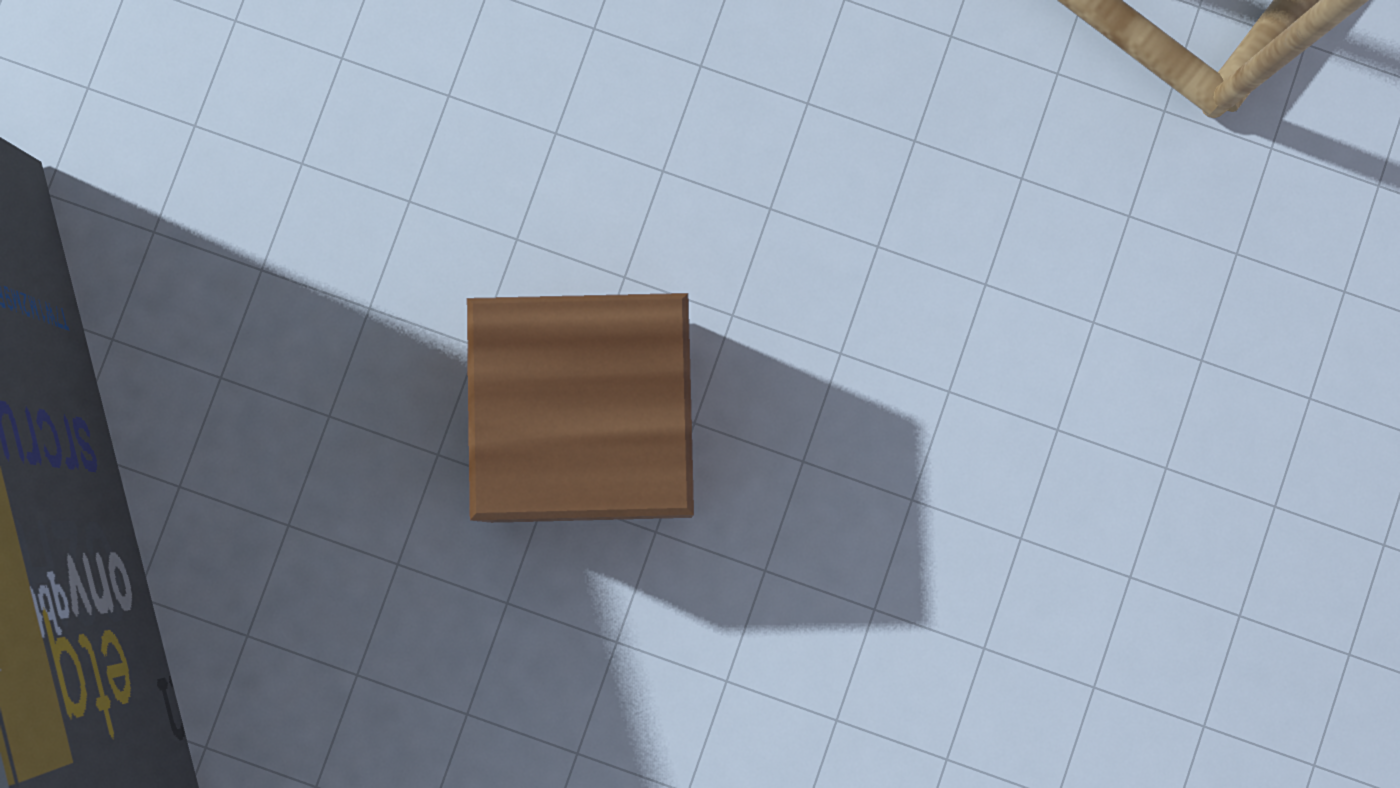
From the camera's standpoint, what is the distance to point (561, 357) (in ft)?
0.737

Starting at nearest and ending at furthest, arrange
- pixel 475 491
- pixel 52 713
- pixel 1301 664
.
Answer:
pixel 52 713, pixel 475 491, pixel 1301 664

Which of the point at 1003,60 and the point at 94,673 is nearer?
the point at 94,673

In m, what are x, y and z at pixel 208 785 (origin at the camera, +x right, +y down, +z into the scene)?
(-0.069, 0.055, 0.248)

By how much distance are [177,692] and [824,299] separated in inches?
4.24

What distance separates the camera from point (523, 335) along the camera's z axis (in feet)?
0.738

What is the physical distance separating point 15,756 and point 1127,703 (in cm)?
14.8

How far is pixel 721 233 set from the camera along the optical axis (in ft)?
0.838

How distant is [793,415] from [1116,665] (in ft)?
0.191

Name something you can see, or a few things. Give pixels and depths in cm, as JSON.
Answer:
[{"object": "cube", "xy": [579, 408], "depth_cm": 22.4}]

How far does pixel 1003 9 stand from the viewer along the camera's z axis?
25.9 cm

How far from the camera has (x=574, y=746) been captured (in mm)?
249

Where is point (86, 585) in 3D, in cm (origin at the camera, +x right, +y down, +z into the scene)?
(-7.8, 2.4, 22.3)

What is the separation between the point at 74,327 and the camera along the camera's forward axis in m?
0.248

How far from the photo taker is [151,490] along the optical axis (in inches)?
9.88

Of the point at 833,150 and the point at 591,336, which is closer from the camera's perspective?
the point at 591,336

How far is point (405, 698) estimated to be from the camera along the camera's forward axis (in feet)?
0.817

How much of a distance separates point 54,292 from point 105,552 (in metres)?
0.038
